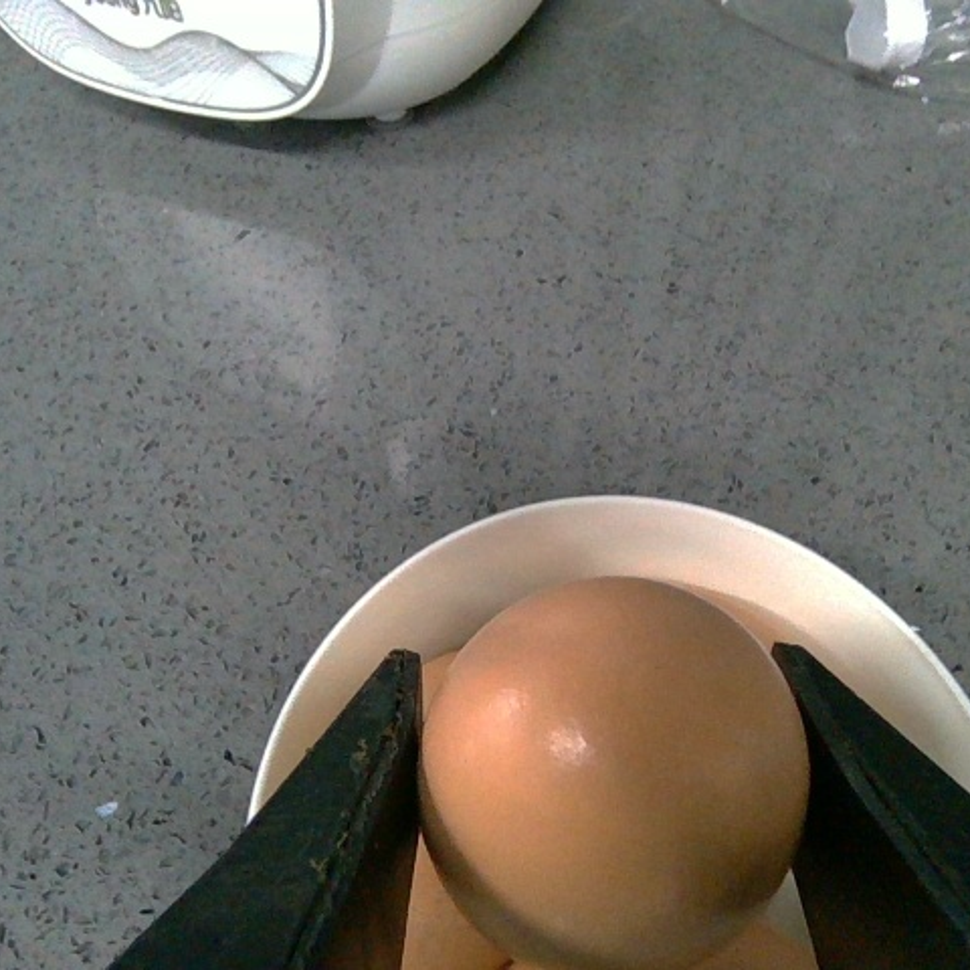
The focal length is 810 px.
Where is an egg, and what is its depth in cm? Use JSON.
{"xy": [615, 768], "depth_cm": 7.2}
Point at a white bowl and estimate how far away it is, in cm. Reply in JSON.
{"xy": [785, 591], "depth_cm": 14.2}
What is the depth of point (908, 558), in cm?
19.5
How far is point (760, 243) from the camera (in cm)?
26.3
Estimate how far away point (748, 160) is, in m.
0.29
